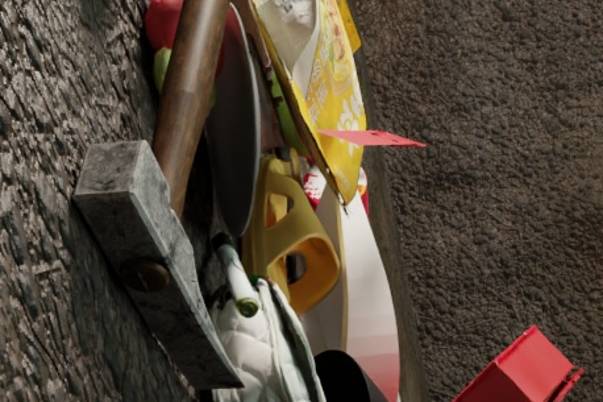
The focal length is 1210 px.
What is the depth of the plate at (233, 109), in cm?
92.4
